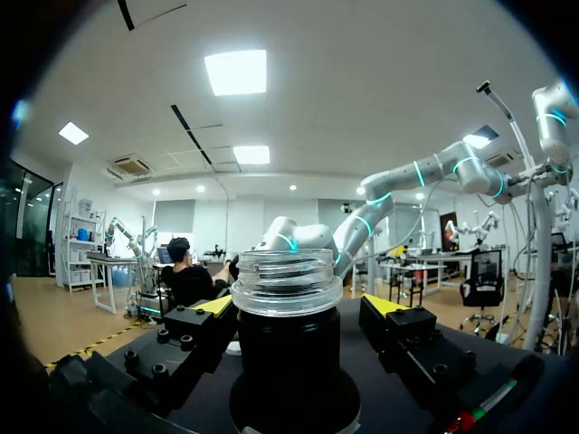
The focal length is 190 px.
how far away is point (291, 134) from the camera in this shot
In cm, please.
Its depth is about 230.0 cm.
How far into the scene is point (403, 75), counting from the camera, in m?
Looks like 1.166 m.
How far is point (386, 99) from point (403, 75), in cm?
Around 39.0 cm.
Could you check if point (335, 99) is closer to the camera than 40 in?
No
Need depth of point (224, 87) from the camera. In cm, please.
125.2 cm.
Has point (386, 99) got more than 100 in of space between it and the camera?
No
